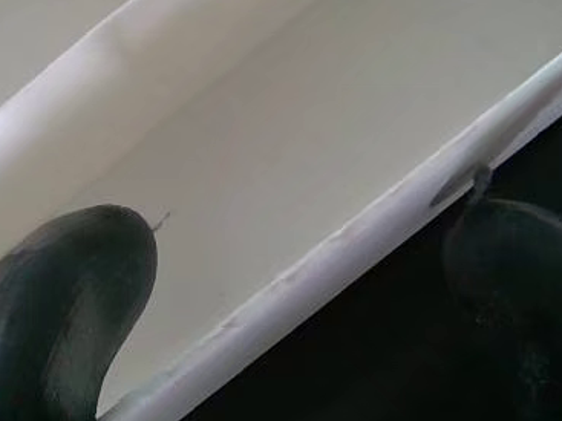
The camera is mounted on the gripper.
What is the distance between the camera and point (x=26, y=293)? No need to be exact. Write numbers in words.
Seven centimetres

Point (x=472, y=215) from point (x=26, y=293), distance? No need to be exact. Write numbers in words.
Six centimetres

Let me know the depth of point (x=86, y=343). No need to be exact. Write numbers in words.
Seven centimetres

